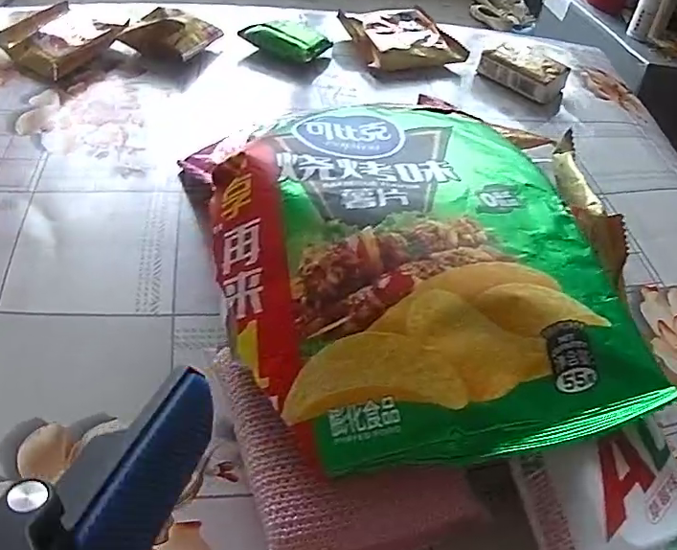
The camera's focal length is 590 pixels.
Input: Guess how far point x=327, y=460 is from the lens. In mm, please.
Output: I'd say 205 mm.
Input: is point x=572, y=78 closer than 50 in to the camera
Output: yes
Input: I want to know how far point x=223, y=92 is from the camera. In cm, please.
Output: About 44.9 cm from the camera.
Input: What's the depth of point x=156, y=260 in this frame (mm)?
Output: Its depth is about 321 mm.
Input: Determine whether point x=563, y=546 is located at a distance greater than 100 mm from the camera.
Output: yes
